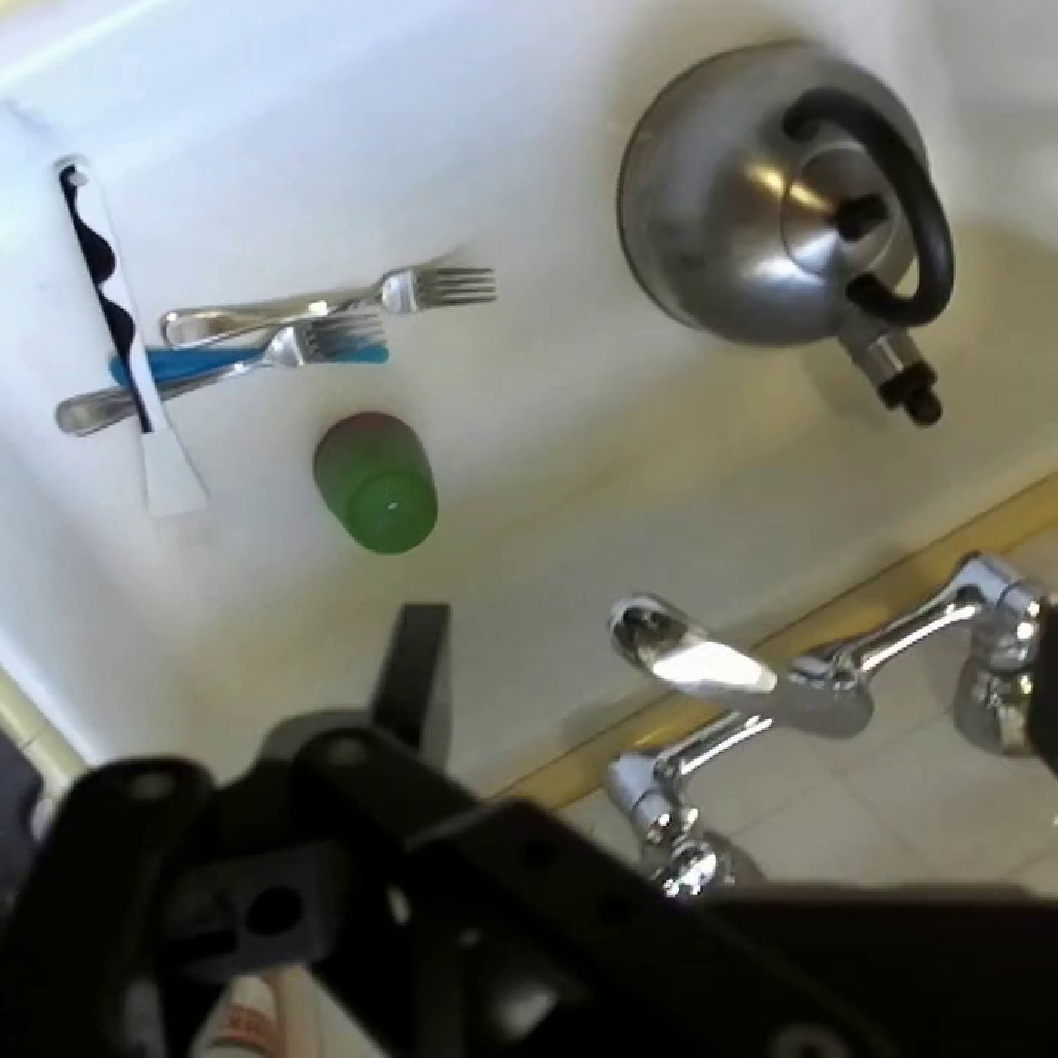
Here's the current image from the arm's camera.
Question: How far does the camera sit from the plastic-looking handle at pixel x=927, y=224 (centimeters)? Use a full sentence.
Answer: The range from the camera to the plastic-looking handle at pixel x=927, y=224 is 54.9 cm.

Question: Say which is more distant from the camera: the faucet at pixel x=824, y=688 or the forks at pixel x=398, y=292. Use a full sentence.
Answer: Between the faucet at pixel x=824, y=688 and the forks at pixel x=398, y=292, the one lying at greater depth is the forks.

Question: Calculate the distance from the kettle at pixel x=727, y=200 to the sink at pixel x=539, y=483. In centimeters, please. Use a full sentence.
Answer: The kettle at pixel x=727, y=200 and the sink at pixel x=539, y=483 sit about 23.9 cm from each other.

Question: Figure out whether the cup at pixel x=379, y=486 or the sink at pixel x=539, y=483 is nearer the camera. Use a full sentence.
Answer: Comparing how far the sink at pixel x=539, y=483 and the cup at pixel x=379, y=486 are from the camera, the nearer is the cup.

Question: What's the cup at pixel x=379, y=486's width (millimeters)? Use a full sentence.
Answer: Width-wise, the cup at pixel x=379, y=486 comes in at 69 mm.

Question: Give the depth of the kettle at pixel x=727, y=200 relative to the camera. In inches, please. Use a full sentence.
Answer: The distance from the camera to the kettle at pixel x=727, y=200 is 26.1 in.

